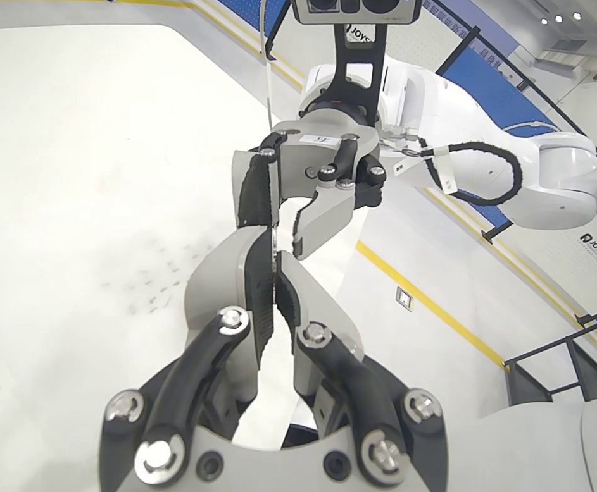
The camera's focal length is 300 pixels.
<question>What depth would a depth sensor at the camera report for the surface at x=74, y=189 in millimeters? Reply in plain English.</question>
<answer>The distance between the camera and the surface at x=74, y=189 comes out to 296 mm.</answer>
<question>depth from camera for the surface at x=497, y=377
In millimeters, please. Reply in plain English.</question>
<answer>The z-distance from the camera to the surface at x=497, y=377 is 1905 mm.</answer>
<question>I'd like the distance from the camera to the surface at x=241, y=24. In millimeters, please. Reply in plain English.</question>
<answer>The distance between the lens and the surface at x=241, y=24 is 2959 mm.</answer>
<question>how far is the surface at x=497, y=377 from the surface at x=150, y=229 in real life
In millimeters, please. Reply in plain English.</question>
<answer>The distance from the surface at x=150, y=229 to the surface at x=497, y=377 is 2296 mm.</answer>
